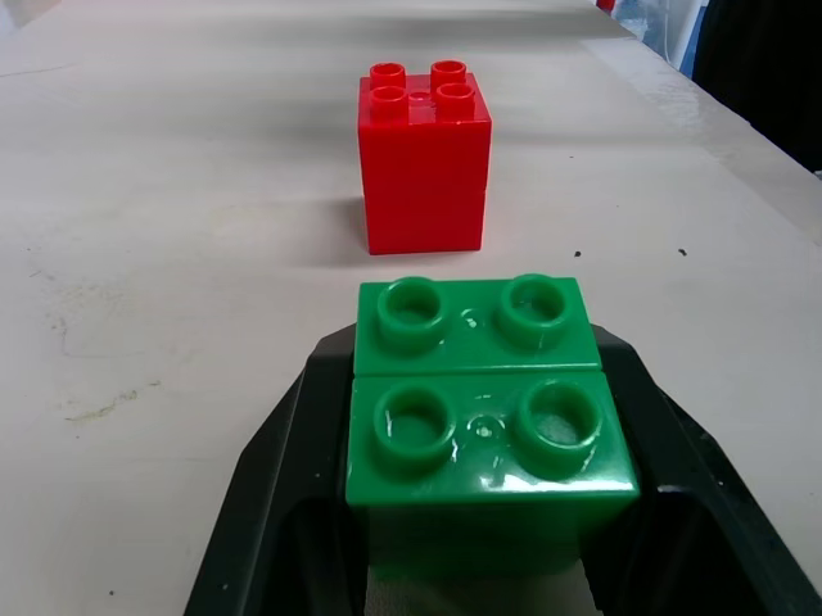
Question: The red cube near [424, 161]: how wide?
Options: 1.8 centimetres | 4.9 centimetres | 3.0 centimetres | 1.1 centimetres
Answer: 3.0 centimetres

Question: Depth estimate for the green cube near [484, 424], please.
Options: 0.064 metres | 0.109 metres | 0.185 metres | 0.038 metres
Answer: 0.064 metres

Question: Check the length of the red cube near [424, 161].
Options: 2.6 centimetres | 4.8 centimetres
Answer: 4.8 centimetres

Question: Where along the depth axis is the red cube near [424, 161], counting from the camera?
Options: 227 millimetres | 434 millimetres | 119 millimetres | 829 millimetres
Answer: 119 millimetres

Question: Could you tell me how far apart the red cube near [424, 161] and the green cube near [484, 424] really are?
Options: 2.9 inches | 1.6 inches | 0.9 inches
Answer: 2.9 inches

